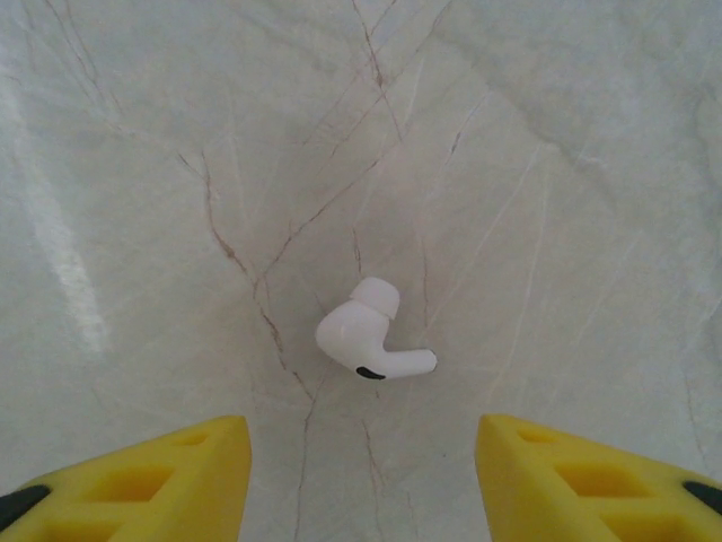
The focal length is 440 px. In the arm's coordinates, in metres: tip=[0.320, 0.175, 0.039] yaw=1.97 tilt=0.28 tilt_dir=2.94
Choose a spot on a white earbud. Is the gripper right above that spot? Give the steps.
White earbud: pixel (367, 337)
Going straight down, the gripper lands at: (345, 381)
Gap right in the picture ≈ 0.004 m
Gap up in the picture ≈ 0.017 m
Picture right, in the arm's axes = (cos(yaw), sin(yaw)) = (cos(1.97), sin(1.97)) = (-0.389, 0.921)
Picture up, in the arm's axes = (-sin(yaw), cos(yaw)) = (-0.921, -0.389)
Move = gap right * picture right + gap up * picture up = 0.004 * (-0.389, 0.921) + 0.017 * (-0.921, -0.389) = (-0.017, -0.003) m
New position = tip + move = (0.320, 0.175) + (-0.017, -0.003) = (0.303, 0.172) m
Distance to move = sqrt((-0.017)^2 + (-0.003)^2) = 0.017 m
Lined up (within 0.02 m)? 0.017 < 0.02, so yes
